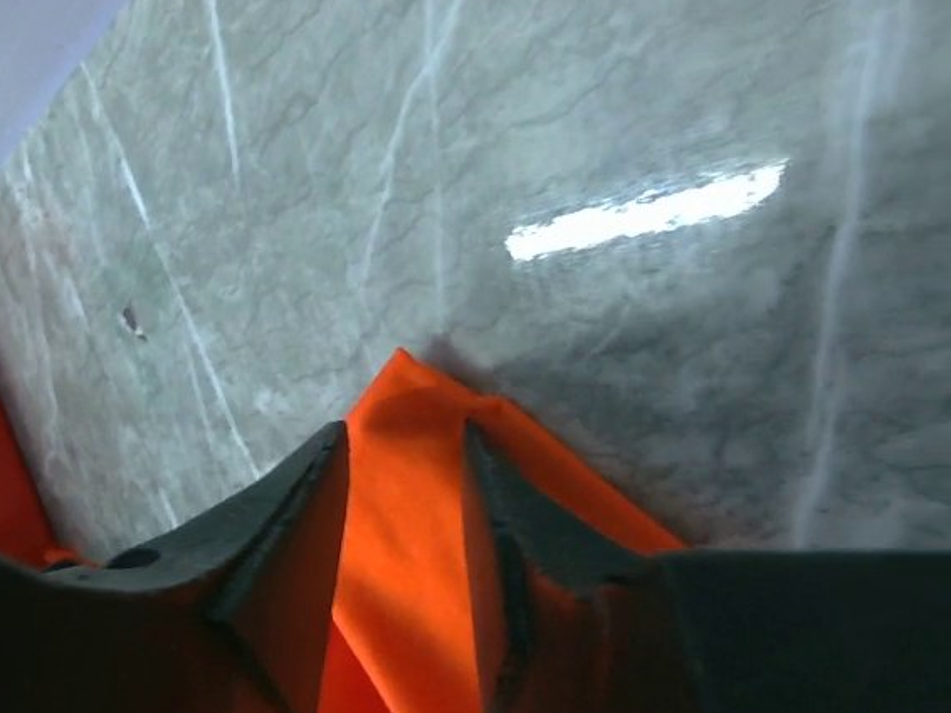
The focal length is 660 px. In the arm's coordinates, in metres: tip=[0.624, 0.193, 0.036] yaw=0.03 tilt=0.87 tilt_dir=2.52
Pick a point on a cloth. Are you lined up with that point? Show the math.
Cloth: at (400, 703)
Going straight down, the gripper lands at: (408, 436)
Gap right in the image ≈ 0.010 m
Gap up in the image ≈ -0.065 m
Image right, in the arm's axes = (cos(yaw), sin(yaw)) = (cos(0.03), sin(0.03)) = (1.000, 0.030)
Image up, in the arm's axes = (-sin(yaw), cos(yaw)) = (-0.030, 1.000)
Move = gap right × image right + gap up × image up = 0.010 × (1.000, 0.030) + (-0.065) × (-0.030, 1.000) = (0.012, -0.065) m
Target = tip + move = (0.624, 0.193) + (0.012, -0.065) = (0.636, 0.128) m
Distance to move = √(0.012² + (-0.065)²) = 0.066 m
Lined up (within 0.02 m)? 0.066 ≥ 0.02, so no
